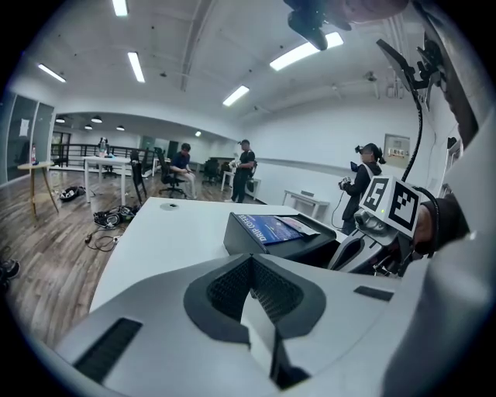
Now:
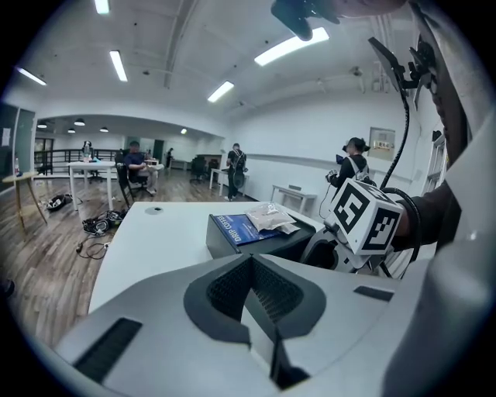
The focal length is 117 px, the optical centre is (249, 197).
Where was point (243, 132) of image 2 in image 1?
[257, 137]
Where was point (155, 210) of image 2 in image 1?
[170, 206]
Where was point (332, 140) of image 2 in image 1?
[344, 146]
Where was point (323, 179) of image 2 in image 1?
[336, 186]
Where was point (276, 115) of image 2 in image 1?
[290, 120]
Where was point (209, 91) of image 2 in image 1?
[225, 95]
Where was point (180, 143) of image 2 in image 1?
[195, 145]
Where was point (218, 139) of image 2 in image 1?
[232, 142]
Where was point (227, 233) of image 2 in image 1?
[251, 231]
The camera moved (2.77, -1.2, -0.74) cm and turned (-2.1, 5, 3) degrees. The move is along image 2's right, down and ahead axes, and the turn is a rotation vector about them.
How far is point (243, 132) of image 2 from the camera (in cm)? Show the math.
Match in image 1: (257, 137)
Lens distortion: small
With the camera's turn undone = (257, 137) rotated by (2.1, -5, -3) degrees = (244, 131)
Parallax in x = 244 − 243 = 1 px, too small to triangulate
Depth by eye ≈ 384.6 cm
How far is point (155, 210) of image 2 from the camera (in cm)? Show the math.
Match in image 1: (170, 206)
Lens distortion: too large to triangulate
Depth by eye ≈ 35.6 cm
